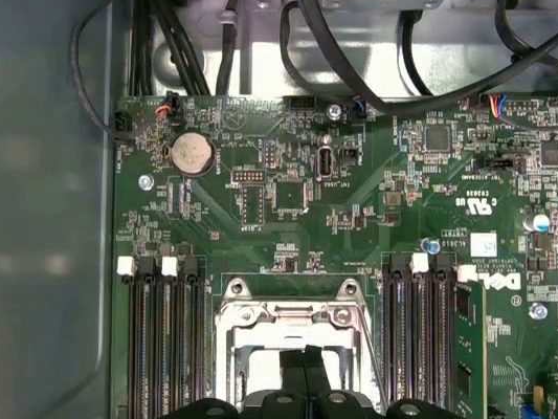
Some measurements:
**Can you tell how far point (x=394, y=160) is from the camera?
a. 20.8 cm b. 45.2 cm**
a

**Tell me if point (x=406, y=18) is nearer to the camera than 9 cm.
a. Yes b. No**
b

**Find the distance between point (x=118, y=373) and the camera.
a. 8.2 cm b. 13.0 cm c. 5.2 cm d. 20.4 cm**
d

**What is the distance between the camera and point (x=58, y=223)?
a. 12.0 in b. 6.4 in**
b

